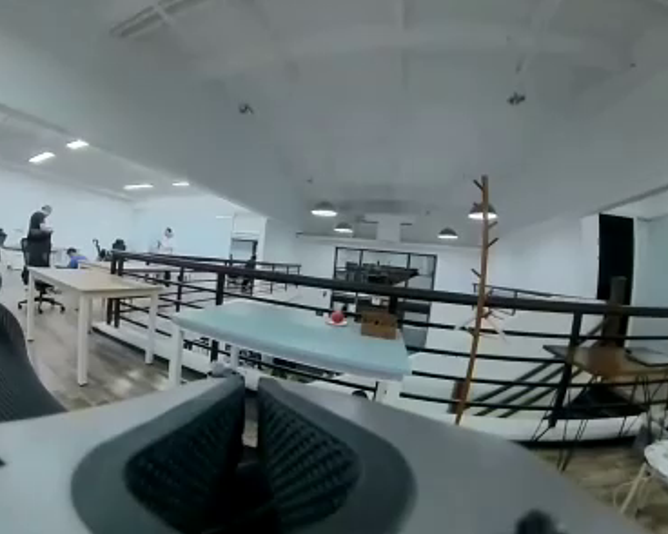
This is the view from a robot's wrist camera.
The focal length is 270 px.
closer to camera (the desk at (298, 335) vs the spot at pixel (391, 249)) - The desk at (298, 335)
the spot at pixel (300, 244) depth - 880cm
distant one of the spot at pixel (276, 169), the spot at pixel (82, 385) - The spot at pixel (276, 169)
